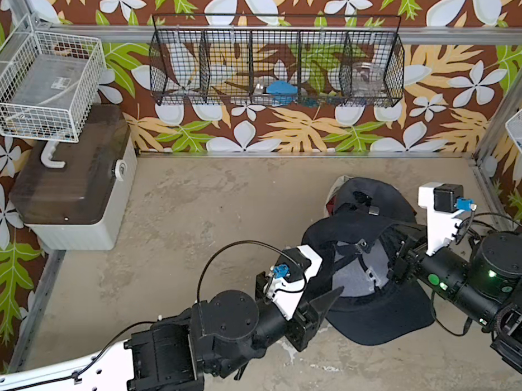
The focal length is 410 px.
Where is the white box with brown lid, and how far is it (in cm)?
(69, 195), 93.6 cm
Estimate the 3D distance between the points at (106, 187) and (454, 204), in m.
0.76
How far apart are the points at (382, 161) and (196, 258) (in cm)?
62.0
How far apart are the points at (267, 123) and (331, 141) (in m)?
0.21
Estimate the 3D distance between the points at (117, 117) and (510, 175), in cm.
107.2
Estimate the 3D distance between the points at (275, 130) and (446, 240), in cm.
74.8
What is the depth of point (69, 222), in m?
0.90
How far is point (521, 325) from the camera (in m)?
0.48
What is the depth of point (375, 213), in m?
0.94
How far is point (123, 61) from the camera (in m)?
1.02
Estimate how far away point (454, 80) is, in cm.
107.1
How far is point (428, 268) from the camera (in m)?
0.54
